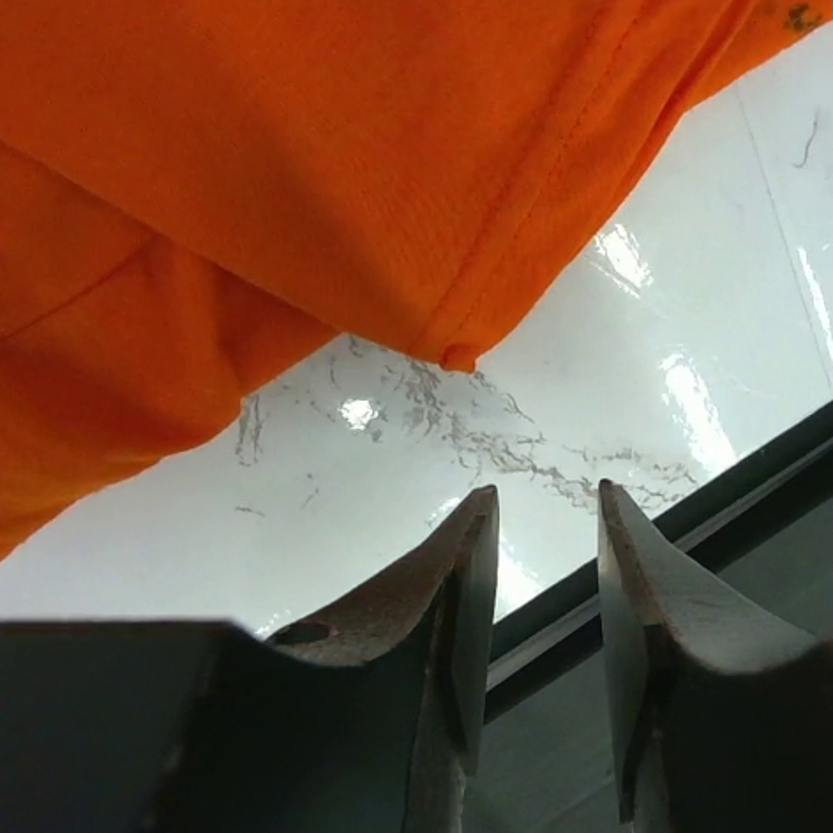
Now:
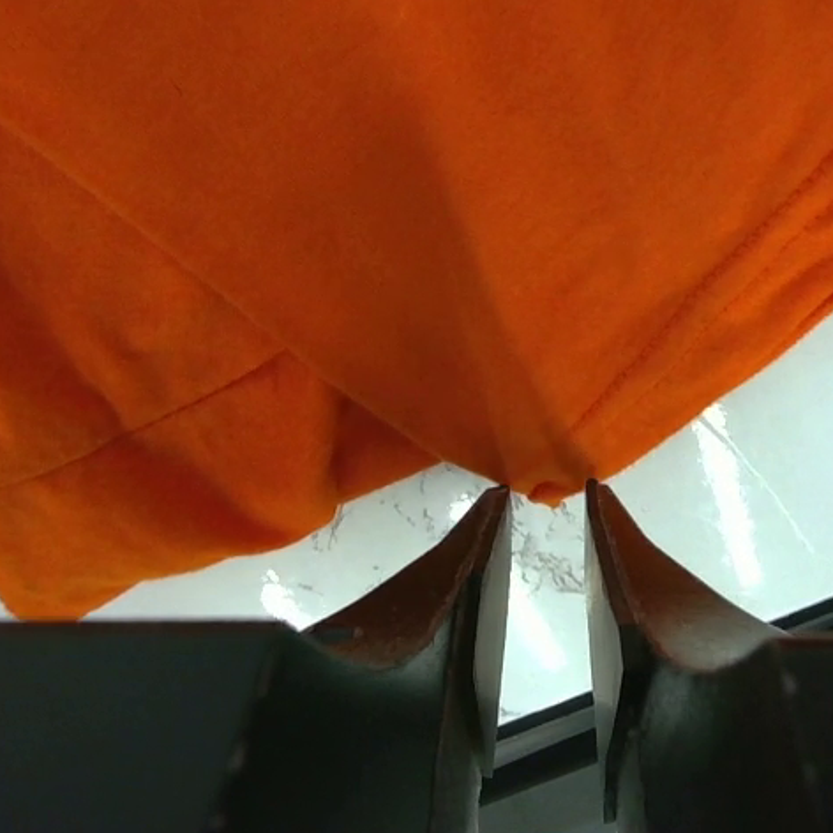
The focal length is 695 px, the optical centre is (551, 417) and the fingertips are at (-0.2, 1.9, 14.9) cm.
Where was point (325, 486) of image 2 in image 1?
[224, 375]
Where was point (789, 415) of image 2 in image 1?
[679, 243]
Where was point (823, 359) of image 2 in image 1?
[697, 175]
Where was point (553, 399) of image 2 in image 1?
[432, 245]
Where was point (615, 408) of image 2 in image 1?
[496, 246]
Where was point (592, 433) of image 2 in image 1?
[480, 278]
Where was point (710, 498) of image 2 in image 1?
[623, 347]
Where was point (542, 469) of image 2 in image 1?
[444, 327]
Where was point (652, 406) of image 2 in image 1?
[533, 238]
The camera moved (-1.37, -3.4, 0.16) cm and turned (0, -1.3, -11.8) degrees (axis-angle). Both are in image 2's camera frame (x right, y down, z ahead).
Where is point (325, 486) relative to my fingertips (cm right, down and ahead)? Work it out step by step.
Same point in image 1: (224, 375)
Lens distortion: small
With the camera's turn undone = (224, 375) rotated by (0, 1.3, 11.8) degrees = (258, 312)
Parallax in y = 312 - 486 = -174 px
Pixels from centre = 312 - 417 = -105 px
Depth = (focal length * move down - pixels from centre * move ahead) / parallax = (695 * (-3.4) - (-105) * 0.16) / (-174) = (-2363 - (-16.8)) / (-174) = -2346.2 / (-174) = 13.5 cm
Right of the camera = (x - centre x) * depth / focal length = (325 - 551) * 13.5 / 695 = -4.4 cm
Down from the camera = (y - centre y) * depth / focal length = (486 - 417) * 13.5 / 695 = 1.3 cm
Offset = (right, down, depth) - fingertips = (-4.4, 1.3, 13.5) - (-0.2, 1.9, 14.9) = (-4.2, -0.6, -1.4) cm
Would the fingertips close on that exact spot? maybe
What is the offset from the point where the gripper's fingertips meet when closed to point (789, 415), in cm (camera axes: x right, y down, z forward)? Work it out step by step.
Same point in image 1: (679, 243)
Lens distortion: small
With the camera's turn undone = (679, 243) rotated by (0, 1.3, 11.8) degrees = (728, 274)
Parallax in y = 274 - 415 = -141 px
Pixels from centre = 274 - 417 = -143 px
Depth = (focal length * move down - pixels from centre * move ahead) / parallax = (695 * (-3.4) - (-143) * 0.16) / (-141) = (-2363 - (-22.88)) / (-141) = -2340.12 / (-141) = 16.6 cm
Right of the camera = (x - centre x) * depth / focal length = (789 - 551) * 16.6 / 695 = 5.7 cm
Down from the camera = (y - centre y) * depth / focal length = (415 - 417) * 16.6 / 695 = 0.0 cm
Offset = (right, down, depth) - fingertips = (5.7, 0.0, 16.6) - (-0.2, 1.9, 14.9) = (5.9, -1.9, 1.7) cm
Would the fingertips close on that exact spot? no
